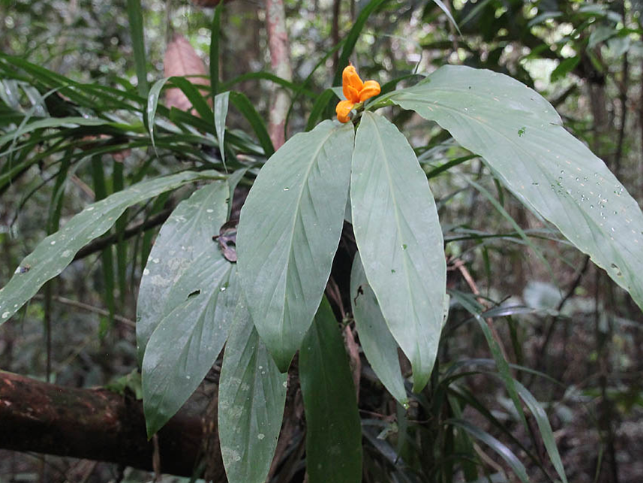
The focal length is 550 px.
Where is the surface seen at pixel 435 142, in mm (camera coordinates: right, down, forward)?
(216, -188, 1058)

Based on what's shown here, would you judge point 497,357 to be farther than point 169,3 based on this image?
No

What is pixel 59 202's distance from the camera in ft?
2.88

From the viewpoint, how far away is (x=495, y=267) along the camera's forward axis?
267 cm

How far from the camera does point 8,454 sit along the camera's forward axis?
236cm

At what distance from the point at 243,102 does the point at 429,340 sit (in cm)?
53

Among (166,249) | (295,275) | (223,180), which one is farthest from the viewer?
(223,180)

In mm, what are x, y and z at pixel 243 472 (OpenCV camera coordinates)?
(-64, 188, 452)

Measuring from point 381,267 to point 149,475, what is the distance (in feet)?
5.27

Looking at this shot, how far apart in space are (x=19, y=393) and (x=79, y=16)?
65.2 inches

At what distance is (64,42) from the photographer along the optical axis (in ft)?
6.86

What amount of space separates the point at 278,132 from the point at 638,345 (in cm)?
206

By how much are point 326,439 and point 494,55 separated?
1.04 metres

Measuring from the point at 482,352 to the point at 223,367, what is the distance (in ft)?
6.34

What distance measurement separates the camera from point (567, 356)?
2.83 metres

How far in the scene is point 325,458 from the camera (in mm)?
536

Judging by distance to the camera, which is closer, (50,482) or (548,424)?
(548,424)

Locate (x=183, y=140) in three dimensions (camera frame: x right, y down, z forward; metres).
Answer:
(-0.22, -0.16, 0.86)

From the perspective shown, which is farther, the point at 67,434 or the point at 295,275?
the point at 67,434

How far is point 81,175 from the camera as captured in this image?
182cm

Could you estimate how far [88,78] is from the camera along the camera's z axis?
7.20 feet

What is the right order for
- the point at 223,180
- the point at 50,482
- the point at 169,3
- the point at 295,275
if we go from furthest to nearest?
1. the point at 50,482
2. the point at 169,3
3. the point at 223,180
4. the point at 295,275

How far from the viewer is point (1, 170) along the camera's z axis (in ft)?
3.42
